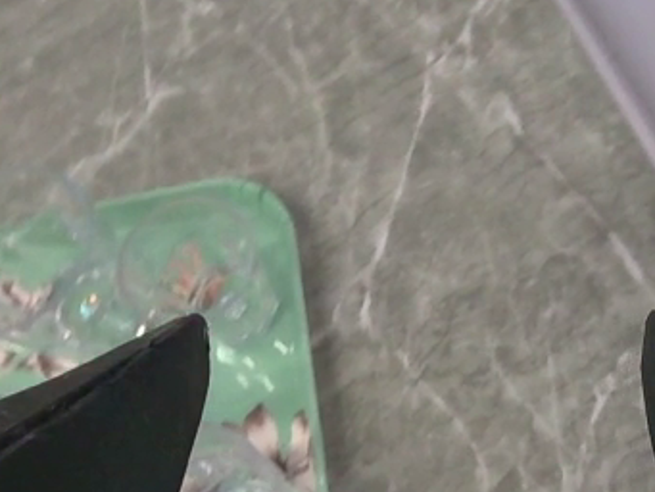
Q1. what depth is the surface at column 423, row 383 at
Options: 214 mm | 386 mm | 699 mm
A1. 386 mm

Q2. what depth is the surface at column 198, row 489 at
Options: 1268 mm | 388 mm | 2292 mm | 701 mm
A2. 388 mm

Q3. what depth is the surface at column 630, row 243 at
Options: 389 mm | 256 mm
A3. 389 mm

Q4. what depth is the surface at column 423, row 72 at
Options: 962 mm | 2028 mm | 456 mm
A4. 456 mm

